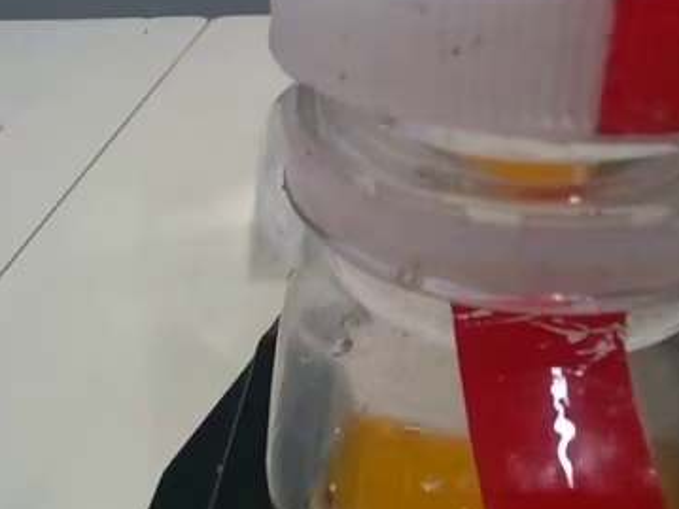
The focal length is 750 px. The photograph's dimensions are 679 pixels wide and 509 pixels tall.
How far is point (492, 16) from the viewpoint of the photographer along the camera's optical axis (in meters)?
0.064

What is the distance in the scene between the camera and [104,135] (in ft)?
1.608

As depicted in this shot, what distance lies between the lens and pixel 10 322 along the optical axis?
0.347 m

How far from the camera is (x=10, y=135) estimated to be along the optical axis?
1.658 feet

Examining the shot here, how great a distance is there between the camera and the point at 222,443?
2.79 inches

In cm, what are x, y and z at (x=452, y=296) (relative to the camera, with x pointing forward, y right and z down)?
(6.4, 1.0, 0.4)

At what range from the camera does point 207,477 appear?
68 millimetres

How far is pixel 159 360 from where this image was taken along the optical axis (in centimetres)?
31.6

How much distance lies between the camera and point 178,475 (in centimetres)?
7.0

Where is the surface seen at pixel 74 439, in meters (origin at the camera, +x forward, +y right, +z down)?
(0.286, -0.096, 0.068)

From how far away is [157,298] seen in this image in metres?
0.349
